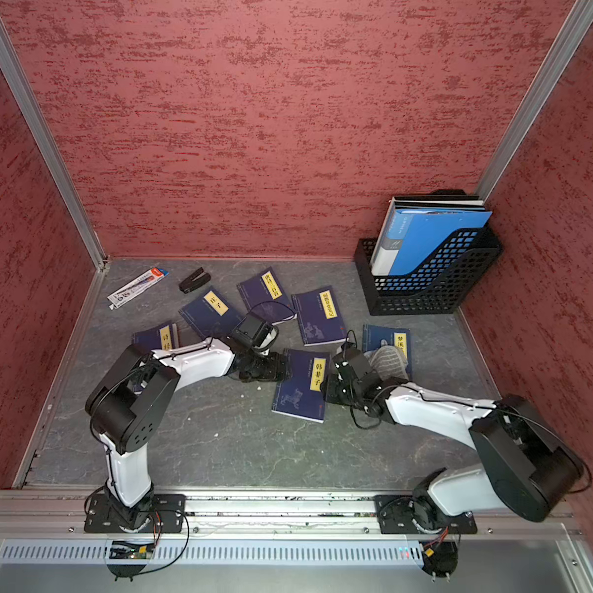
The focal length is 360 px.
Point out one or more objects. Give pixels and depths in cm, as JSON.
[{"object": "aluminium base rail", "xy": [14, 551], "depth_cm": 71.6}, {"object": "blue folder", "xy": [406, 237], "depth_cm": 95.8}, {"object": "white red pen package", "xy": [150, 276], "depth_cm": 116.5}, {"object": "black mesh file holder", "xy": [415, 287], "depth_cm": 112.0}, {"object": "black stapler", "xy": [201, 276], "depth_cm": 116.0}, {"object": "dark folders behind blue", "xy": [400, 204], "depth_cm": 94.2}]
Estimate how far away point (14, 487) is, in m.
0.834
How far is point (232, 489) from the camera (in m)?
0.801
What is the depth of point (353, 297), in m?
1.138
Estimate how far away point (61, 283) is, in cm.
103.7
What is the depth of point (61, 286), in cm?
104.3
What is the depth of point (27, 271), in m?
0.881
